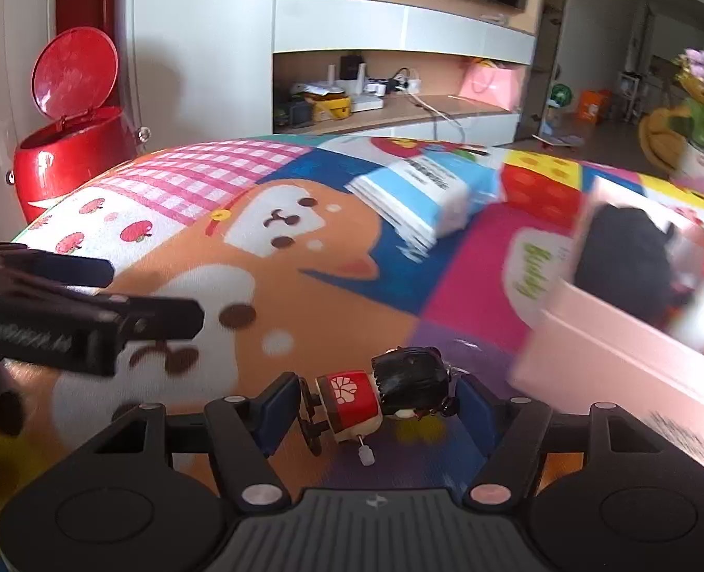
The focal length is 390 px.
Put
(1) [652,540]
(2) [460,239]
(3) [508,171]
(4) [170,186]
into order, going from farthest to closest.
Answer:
(3) [508,171] > (4) [170,186] > (2) [460,239] > (1) [652,540]

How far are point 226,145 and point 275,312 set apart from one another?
306 millimetres

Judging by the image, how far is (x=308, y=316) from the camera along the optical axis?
0.22m

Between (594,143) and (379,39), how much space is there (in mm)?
2256

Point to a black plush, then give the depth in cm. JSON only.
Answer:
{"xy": [626, 256], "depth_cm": 18.5}

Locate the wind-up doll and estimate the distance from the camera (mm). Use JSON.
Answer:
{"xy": [379, 396], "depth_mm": 126}

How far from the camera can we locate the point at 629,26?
125.32 inches

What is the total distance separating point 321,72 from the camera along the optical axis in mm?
1477

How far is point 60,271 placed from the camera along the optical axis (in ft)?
0.60

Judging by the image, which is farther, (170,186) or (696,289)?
(170,186)

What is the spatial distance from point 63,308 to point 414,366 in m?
0.12

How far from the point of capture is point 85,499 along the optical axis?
45mm

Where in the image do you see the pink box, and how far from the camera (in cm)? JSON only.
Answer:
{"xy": [631, 355], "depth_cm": 13.2}

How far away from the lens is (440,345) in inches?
8.23

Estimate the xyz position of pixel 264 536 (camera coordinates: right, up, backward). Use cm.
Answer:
(-1.3, -3.6, -4.6)

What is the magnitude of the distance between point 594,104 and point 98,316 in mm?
4504

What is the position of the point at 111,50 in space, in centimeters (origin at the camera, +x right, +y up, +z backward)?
(-47.1, 44.9, -53.4)

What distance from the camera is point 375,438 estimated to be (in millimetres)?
163

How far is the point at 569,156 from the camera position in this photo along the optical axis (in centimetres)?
212.1

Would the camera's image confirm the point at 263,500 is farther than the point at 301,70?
No
